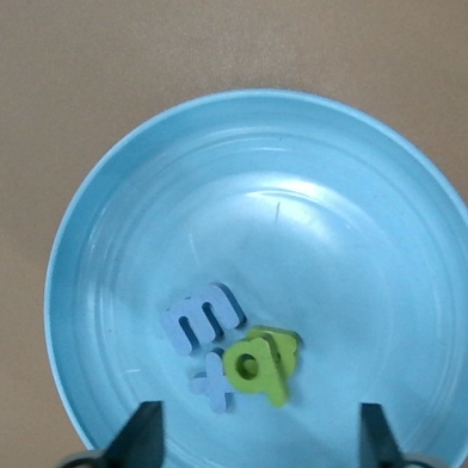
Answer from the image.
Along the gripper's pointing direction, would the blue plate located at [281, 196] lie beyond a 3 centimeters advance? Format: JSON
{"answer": true}
